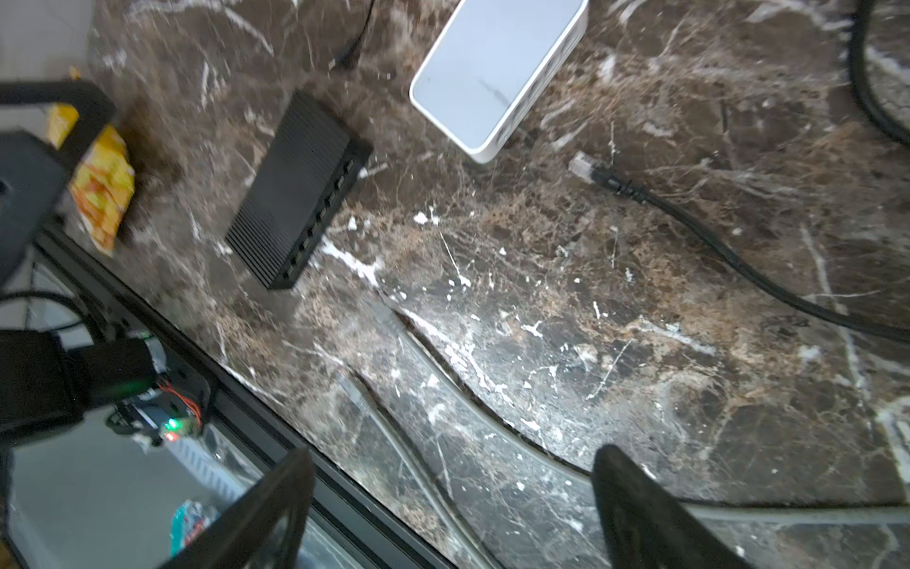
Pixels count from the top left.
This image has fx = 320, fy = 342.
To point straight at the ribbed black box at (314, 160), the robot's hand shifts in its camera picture up.
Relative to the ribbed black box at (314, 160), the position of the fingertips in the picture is lower.
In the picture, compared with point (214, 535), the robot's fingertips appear higher.
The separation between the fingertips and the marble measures 5.6 inches.
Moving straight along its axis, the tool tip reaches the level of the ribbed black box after 7.6 inches.
